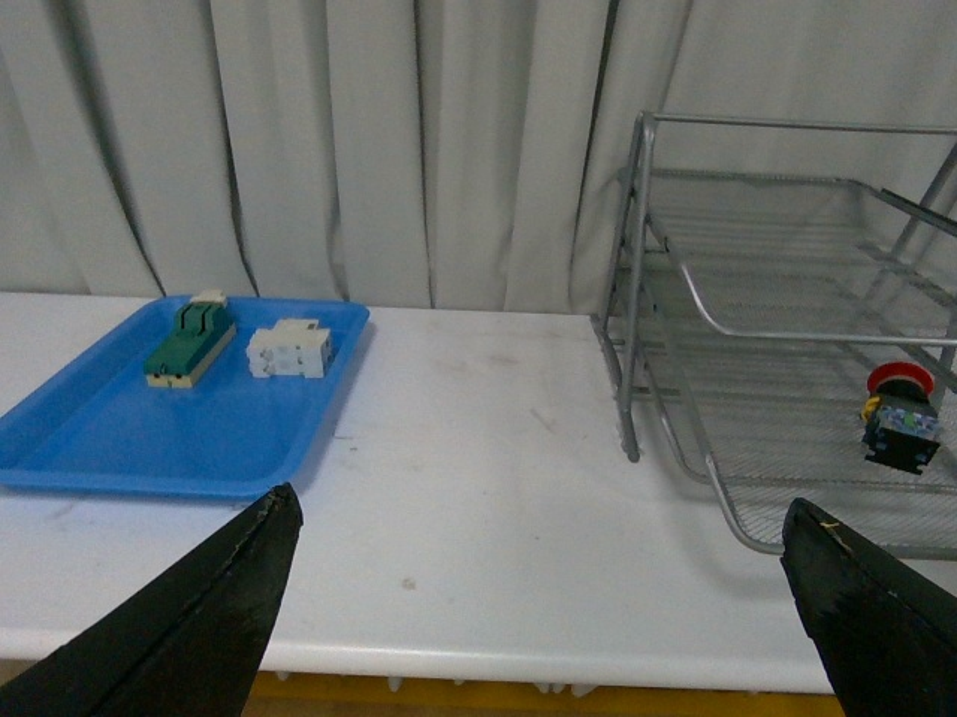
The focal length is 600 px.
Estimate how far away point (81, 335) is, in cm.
68.2
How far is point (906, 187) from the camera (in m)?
0.626
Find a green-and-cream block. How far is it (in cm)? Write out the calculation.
Position in the image: (187, 341)
Edges: (172, 329), (213, 362)
Span in pixels = √((213 - 172)² + (362 - 329)²) = 53 px
Physical span ≈ 5.8 cm
Depth = focal length × physical span / span in pixels = 600 × 5.8 / 53 = 65.7 cm
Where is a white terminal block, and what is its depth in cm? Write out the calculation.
Position in the image: (287, 348)
Edges: (247, 348), (331, 348)
Span in pixels = 331 - 247 = 84 px
Physical span ≈ 8.3 cm
Depth = focal length × physical span / span in pixels = 600 × 8.3 / 84 = 59.3 cm
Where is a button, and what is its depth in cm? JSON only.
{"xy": [900, 374], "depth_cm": 40.6}
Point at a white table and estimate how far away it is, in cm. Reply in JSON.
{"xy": [479, 450], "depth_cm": 52.2}
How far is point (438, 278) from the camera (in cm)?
73.4
